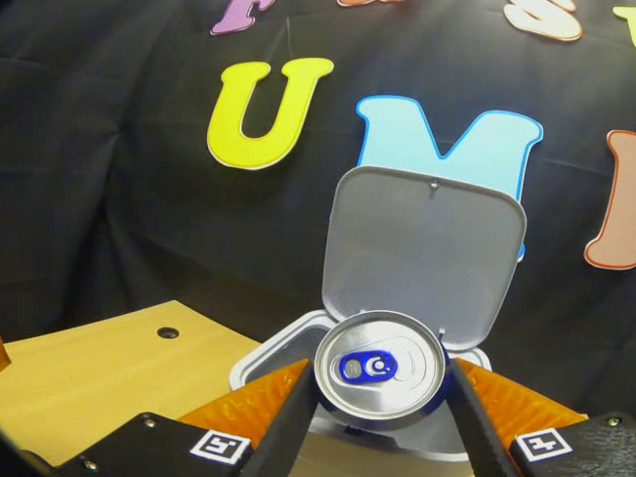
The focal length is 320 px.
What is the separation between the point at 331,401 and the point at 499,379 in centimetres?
7.3

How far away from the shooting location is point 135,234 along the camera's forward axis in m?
0.88

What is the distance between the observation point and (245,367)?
223 millimetres

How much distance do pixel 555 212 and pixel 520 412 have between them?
492 millimetres

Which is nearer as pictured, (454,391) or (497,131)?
(454,391)

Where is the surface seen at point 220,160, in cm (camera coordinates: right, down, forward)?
(-23.1, -19.8, 67.7)

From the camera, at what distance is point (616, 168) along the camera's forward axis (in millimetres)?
346

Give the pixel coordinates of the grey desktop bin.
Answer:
(358, 476)

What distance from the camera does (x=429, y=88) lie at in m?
0.48

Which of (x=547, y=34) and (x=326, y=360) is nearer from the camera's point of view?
(x=326, y=360)

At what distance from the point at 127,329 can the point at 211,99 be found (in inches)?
26.56

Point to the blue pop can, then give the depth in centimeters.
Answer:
(380, 368), 12.5 centimeters

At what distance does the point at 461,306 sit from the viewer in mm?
273

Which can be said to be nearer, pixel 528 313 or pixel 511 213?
pixel 511 213

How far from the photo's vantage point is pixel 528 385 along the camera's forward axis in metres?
0.48

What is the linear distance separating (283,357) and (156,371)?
424 millimetres

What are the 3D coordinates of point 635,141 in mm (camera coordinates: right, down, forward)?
(565, -208, 316)

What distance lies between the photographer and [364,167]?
0.905 ft

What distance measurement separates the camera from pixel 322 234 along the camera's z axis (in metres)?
0.61
